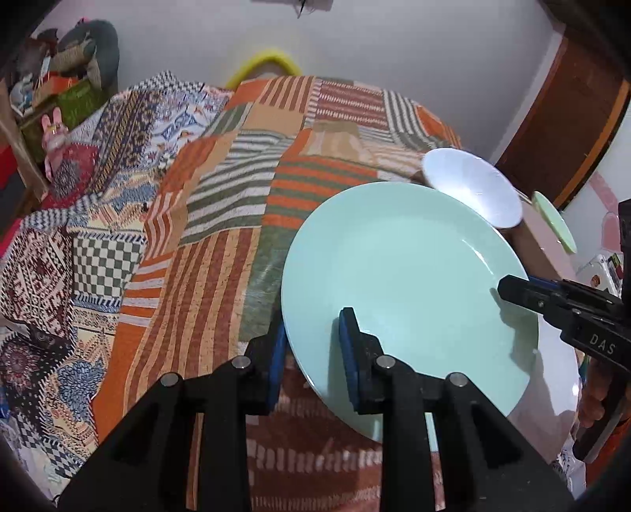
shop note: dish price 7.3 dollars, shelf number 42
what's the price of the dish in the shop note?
7.3 dollars
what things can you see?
a pale green plate, a white bowl, patterned cloth, black gripper jaws, a hand and a pink bunny-like figure
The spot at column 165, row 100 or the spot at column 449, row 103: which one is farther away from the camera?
My answer is the spot at column 449, row 103.
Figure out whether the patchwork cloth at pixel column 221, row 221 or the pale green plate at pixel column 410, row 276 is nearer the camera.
The pale green plate is closer.
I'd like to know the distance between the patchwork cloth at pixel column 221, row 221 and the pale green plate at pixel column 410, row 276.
Approximately 7.1 inches.
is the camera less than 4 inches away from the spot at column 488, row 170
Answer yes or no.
no
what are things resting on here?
they're on a surface covered with colorful patchwork-patterned cloth.
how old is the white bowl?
can't tell from the photo
